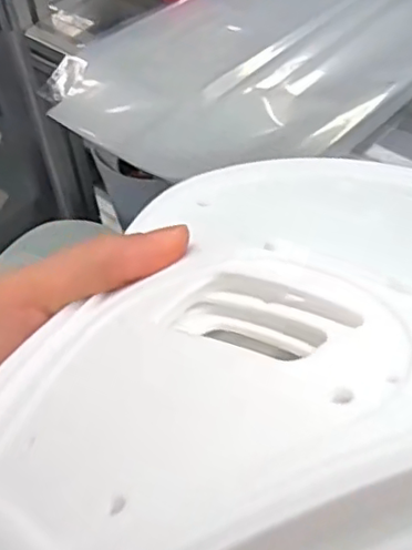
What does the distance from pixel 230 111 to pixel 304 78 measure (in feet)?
0.25

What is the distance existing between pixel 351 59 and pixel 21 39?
0.34 metres

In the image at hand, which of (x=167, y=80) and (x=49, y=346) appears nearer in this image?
(x=49, y=346)

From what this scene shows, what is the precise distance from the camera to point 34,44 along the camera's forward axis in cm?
70.0

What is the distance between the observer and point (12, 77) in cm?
76.3

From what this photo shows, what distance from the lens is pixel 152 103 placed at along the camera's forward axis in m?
0.58

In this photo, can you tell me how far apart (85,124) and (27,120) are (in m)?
0.25

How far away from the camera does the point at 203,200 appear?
23.9cm

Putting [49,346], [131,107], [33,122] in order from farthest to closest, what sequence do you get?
[33,122], [131,107], [49,346]

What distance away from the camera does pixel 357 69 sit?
1.899ft

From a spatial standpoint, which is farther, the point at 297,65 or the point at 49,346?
the point at 297,65

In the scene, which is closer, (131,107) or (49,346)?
(49,346)

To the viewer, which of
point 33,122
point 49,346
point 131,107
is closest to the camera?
point 49,346

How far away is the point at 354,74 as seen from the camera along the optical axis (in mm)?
573

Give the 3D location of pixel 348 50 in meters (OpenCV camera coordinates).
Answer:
(0.127, -0.202, 0.599)

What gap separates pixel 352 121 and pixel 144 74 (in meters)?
0.20

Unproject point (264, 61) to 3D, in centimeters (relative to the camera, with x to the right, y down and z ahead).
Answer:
(5.2, -19.3, 60.0)

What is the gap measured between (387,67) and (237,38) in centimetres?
13.9

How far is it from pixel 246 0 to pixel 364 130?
0.704 feet

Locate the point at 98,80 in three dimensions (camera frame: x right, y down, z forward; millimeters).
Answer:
(-101, -181, 617)

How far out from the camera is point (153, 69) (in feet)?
1.99

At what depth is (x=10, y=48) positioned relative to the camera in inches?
27.69

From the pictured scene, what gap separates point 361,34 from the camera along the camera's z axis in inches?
23.99
